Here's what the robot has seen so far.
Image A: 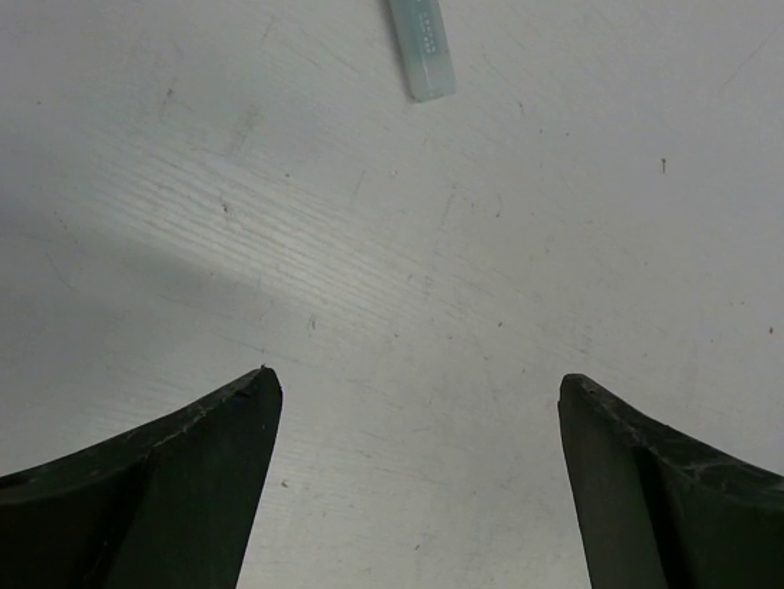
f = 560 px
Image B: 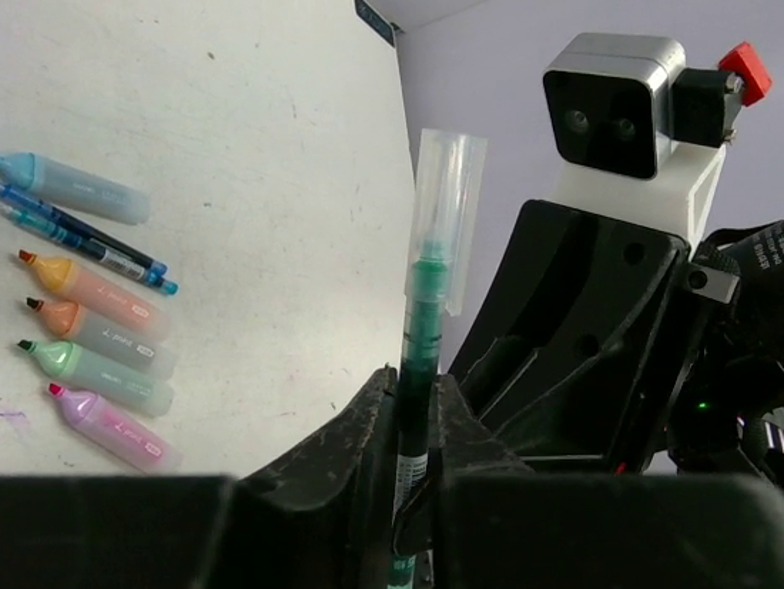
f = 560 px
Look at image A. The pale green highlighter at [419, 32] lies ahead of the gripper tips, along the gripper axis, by 7.2 inches.
